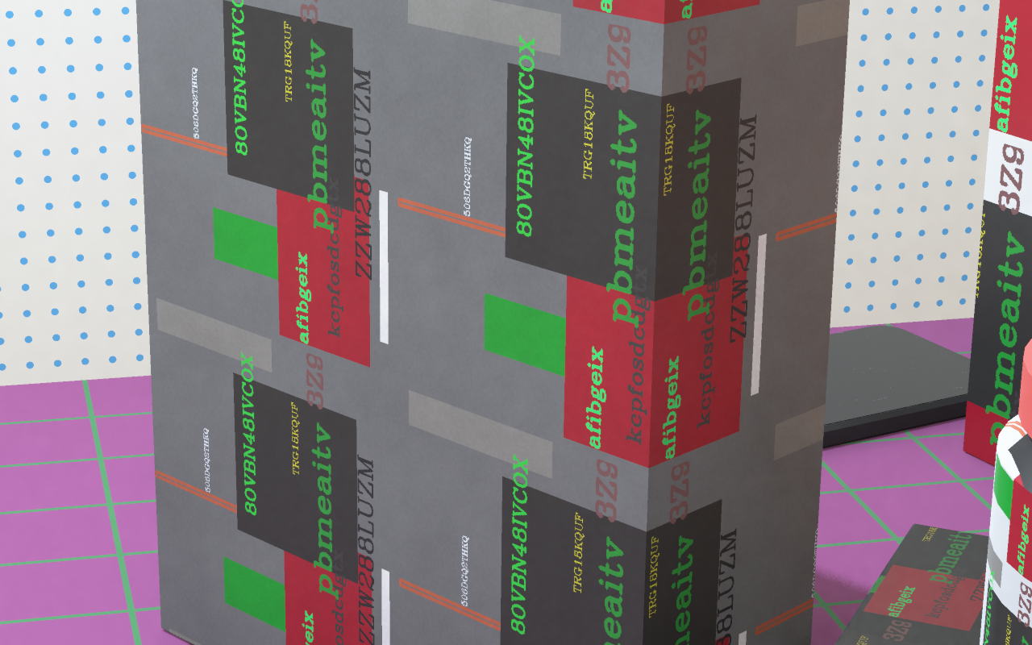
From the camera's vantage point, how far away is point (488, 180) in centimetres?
49.2

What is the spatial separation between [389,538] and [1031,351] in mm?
178

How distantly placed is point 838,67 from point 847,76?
0.701 meters

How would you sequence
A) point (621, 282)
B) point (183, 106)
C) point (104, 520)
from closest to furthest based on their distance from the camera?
point (621, 282), point (183, 106), point (104, 520)

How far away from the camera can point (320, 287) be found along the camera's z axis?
54.0 cm

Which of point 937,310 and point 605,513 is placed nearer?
point 605,513

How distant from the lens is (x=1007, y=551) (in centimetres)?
42.1

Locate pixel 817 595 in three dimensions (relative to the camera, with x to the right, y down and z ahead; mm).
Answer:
(85, 77, 646)

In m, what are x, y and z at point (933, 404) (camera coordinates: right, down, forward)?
(0.140, 0.027, 0.770)

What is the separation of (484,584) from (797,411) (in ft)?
0.266

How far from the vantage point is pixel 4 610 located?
63.0 centimetres

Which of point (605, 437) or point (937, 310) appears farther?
point (937, 310)

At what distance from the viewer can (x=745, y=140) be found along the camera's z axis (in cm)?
47.5

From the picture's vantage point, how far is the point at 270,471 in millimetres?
569

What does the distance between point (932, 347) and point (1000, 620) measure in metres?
0.403

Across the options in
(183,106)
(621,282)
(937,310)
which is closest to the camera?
(621,282)

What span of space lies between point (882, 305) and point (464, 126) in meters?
0.766

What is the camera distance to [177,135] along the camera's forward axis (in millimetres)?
565

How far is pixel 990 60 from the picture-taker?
1199 mm

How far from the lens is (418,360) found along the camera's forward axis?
52.1 centimetres

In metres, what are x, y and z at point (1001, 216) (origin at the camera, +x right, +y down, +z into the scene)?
(0.151, -0.033, 0.716)

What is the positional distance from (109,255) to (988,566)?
2.445ft
